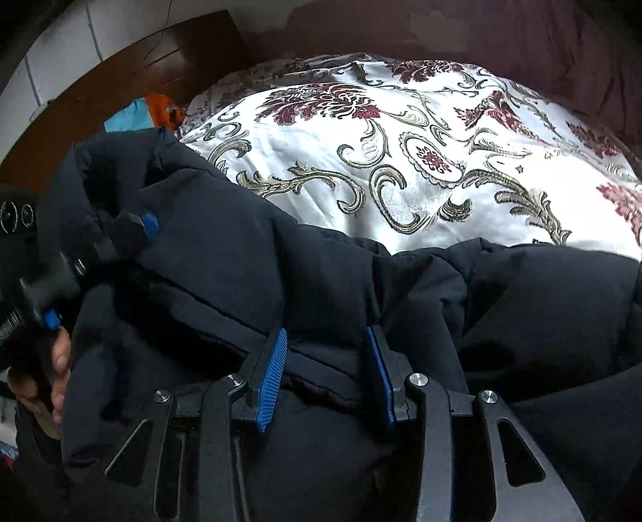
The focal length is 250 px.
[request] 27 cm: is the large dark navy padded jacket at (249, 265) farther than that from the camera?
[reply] No
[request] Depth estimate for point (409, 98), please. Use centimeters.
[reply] 26.7 cm
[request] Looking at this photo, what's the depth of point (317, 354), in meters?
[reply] 0.111 m
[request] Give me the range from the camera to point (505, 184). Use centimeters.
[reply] 14.0 cm
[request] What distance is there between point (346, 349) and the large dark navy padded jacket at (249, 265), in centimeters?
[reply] 6.4 cm
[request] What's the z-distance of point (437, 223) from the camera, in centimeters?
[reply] 17.6 cm
